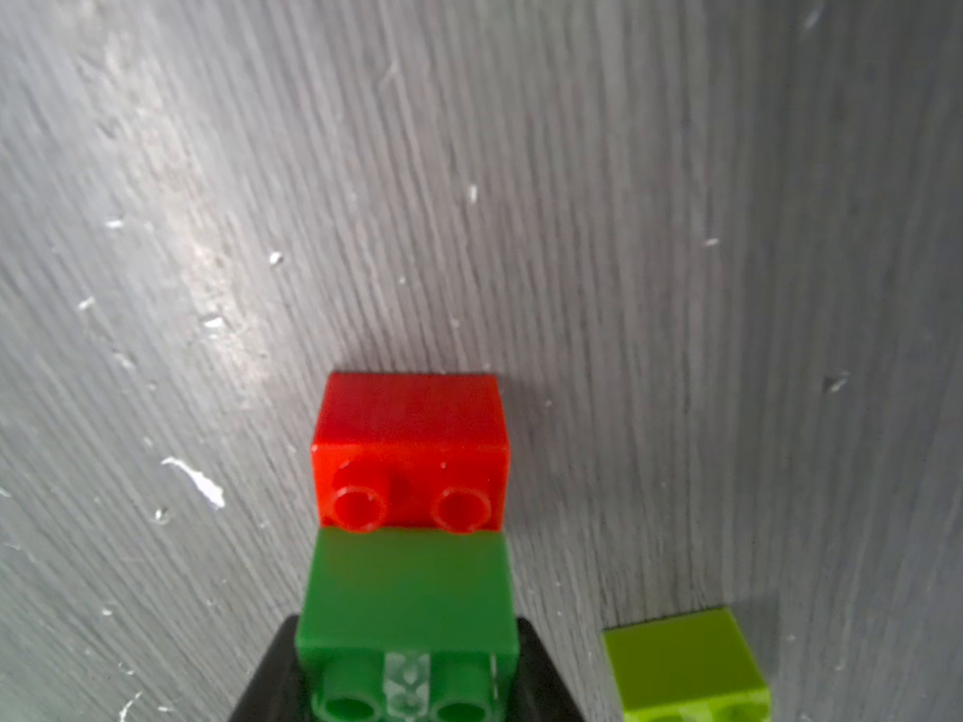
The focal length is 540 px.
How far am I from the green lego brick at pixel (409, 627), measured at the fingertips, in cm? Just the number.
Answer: 2.0
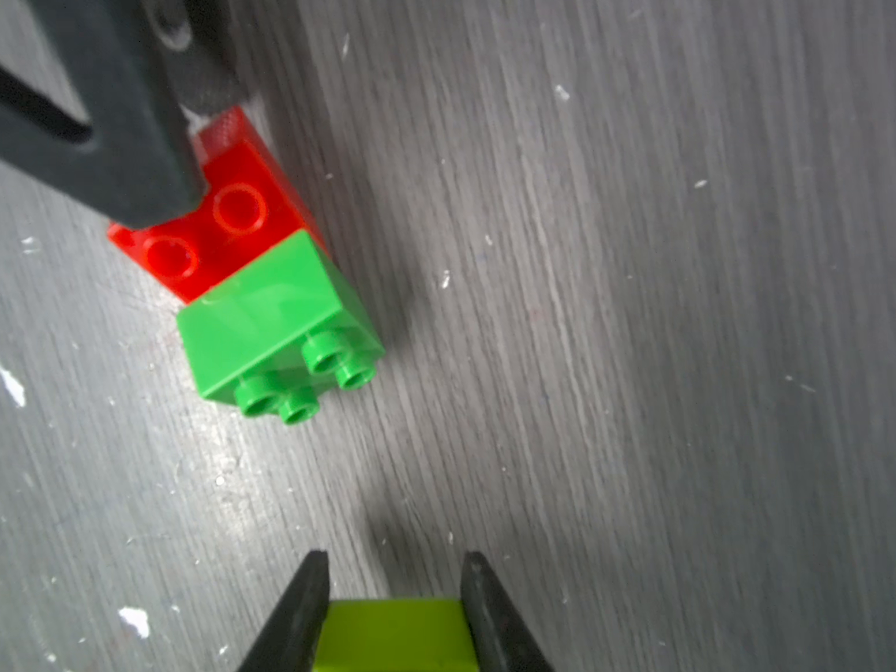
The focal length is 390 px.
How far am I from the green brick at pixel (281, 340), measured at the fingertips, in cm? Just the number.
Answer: 6.2
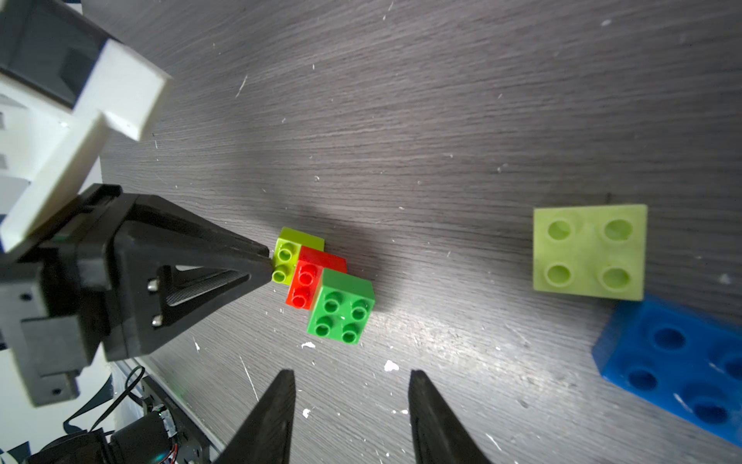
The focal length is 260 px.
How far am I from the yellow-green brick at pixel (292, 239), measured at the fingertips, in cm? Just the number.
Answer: 10.5
